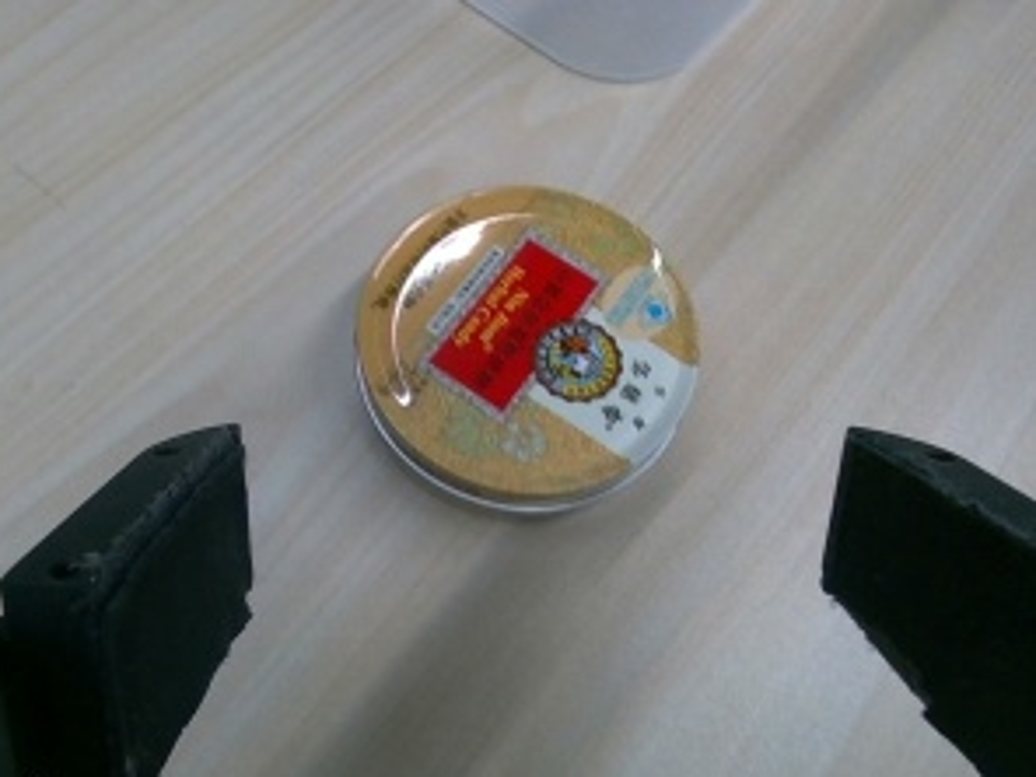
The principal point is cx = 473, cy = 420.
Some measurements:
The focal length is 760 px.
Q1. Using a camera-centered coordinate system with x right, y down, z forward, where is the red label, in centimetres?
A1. (1.4, -2.7, 15.7)

